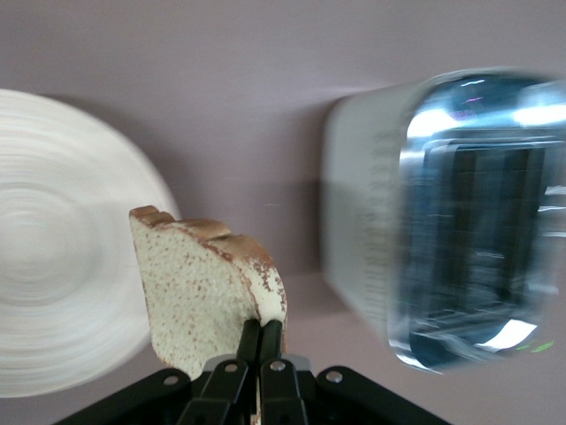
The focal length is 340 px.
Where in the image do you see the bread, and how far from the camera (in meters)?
[198,288], 0.175 meters

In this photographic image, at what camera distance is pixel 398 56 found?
0.404m

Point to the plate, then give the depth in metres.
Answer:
[63,257], 0.367 metres

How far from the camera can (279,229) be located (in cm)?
41.6

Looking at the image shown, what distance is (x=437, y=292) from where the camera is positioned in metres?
0.275

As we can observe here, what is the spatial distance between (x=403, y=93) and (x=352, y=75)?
149 mm

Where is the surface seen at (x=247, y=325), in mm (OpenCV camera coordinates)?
(-17, 49, 151)

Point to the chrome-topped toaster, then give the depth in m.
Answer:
(460, 239), 0.278 m

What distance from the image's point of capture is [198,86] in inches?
14.18

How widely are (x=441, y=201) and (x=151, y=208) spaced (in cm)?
20.7

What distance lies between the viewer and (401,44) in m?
0.401

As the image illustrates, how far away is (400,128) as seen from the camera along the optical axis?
25.0 cm

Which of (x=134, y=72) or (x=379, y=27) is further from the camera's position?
(x=379, y=27)

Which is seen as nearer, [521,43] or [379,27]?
[379,27]

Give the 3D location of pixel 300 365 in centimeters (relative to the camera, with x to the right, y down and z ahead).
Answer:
(0.6, 5.6, 12.6)

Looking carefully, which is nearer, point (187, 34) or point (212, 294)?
point (212, 294)

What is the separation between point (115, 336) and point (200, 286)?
266mm

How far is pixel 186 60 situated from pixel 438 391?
1.951 feet

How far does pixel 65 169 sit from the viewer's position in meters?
0.339

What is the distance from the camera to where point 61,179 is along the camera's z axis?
34.2 cm
